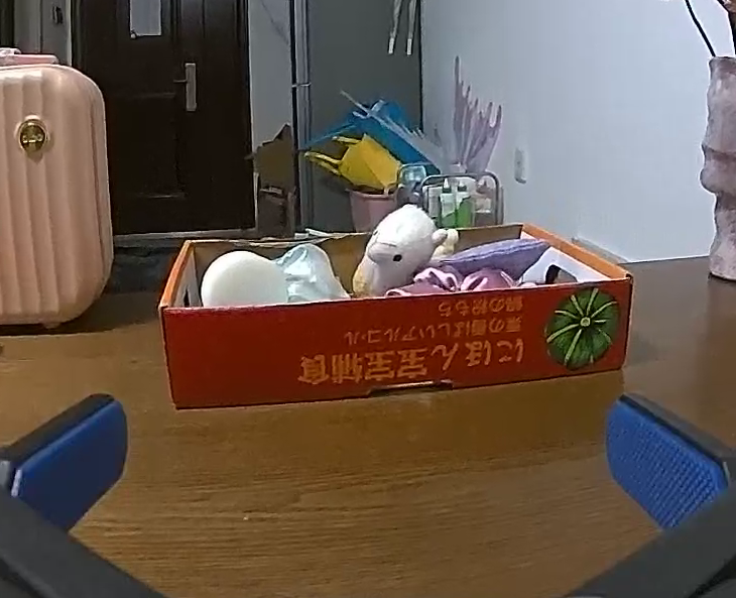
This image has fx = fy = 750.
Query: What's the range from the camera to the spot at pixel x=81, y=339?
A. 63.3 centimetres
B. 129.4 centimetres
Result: A. 63.3 centimetres
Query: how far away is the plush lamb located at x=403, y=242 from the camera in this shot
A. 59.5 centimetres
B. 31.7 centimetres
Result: A. 59.5 centimetres
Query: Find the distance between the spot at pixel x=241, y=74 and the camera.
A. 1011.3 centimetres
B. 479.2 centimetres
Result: B. 479.2 centimetres
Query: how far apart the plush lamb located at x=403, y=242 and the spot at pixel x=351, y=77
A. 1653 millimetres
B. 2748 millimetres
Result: B. 2748 millimetres
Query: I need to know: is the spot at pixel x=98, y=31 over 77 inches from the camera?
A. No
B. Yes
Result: B. Yes
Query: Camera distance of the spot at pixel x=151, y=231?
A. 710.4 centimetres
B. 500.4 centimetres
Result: B. 500.4 centimetres
